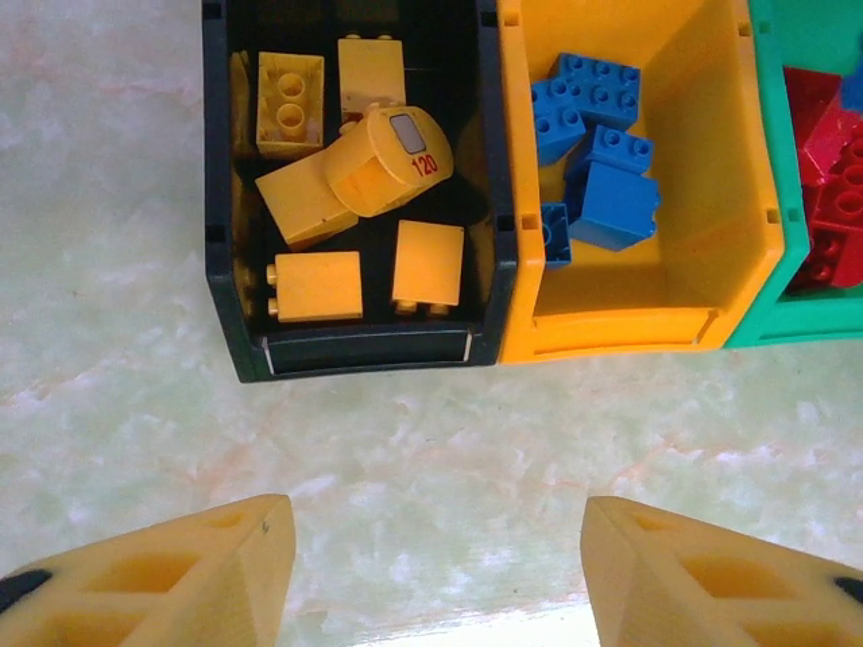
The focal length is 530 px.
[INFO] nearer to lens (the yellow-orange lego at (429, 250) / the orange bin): the yellow-orange lego
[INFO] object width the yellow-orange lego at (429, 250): 0.031 m
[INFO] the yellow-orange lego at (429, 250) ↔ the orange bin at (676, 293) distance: 0.143 m
